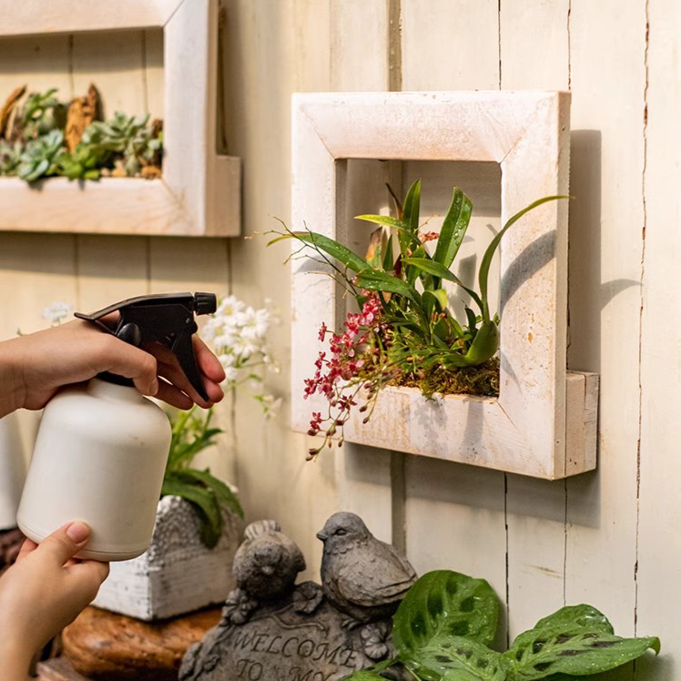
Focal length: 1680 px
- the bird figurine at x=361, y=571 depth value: 130 cm
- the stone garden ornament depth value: 135 cm
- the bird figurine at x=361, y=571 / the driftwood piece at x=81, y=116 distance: 58 cm
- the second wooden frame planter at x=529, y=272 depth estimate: 124 cm
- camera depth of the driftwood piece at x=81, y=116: 163 cm
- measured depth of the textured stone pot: 148 cm
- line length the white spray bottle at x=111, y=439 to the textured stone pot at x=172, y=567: 38 cm
